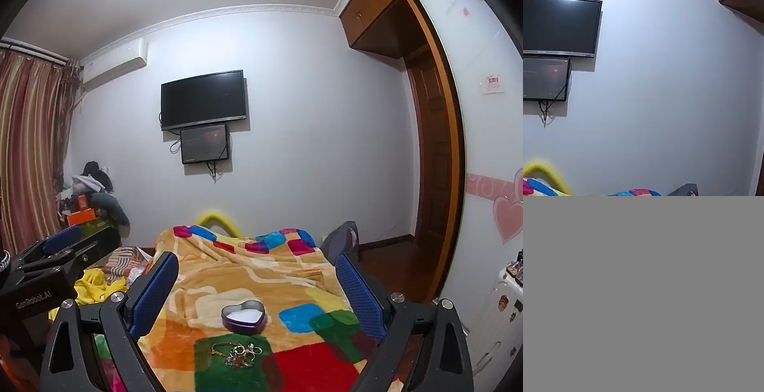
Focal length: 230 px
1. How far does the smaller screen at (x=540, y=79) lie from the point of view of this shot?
1.38 meters.
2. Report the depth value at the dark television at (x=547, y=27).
1.40 meters.
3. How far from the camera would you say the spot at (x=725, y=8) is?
2.00 meters.
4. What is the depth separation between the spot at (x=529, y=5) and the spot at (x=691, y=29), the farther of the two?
0.49 meters.
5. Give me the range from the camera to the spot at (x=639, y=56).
1.69 meters.
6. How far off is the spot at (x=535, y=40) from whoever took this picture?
1.38 meters.
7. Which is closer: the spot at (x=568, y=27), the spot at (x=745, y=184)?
The spot at (x=568, y=27).
